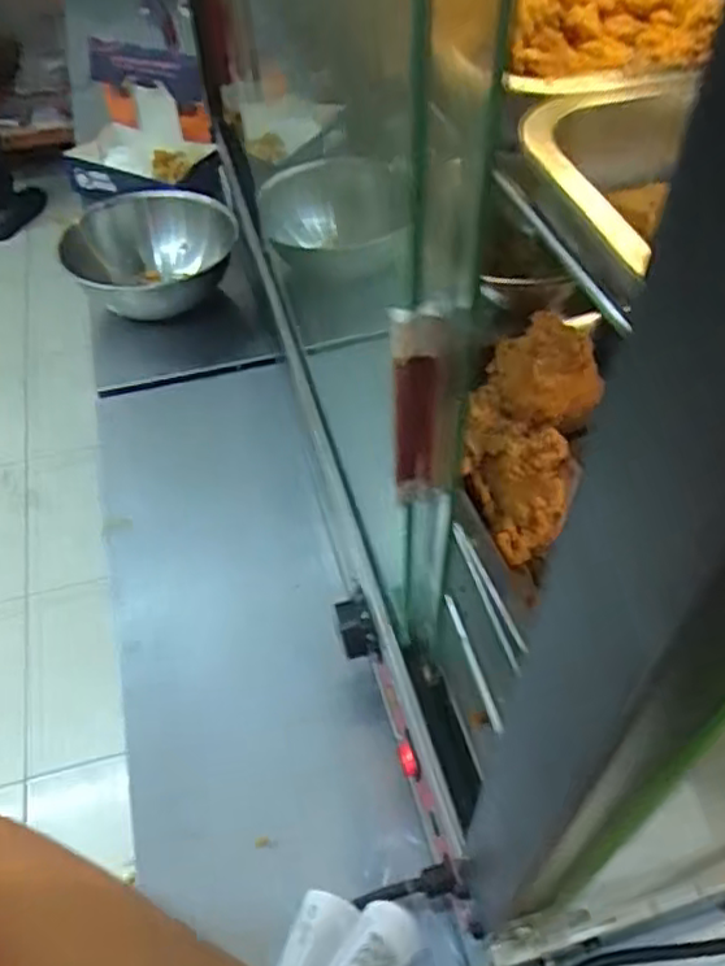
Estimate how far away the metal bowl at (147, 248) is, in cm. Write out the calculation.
Edge pixels: (57, 248), (234, 248)
Real size ≈ 19.7 cm
Size in the image = 234 − 57 = 177 px
Focal length ≈ 760 px
Depth = focal length × real size ÷ size in the image = 760 × 19.7 ÷ 177 = 84.6 cm
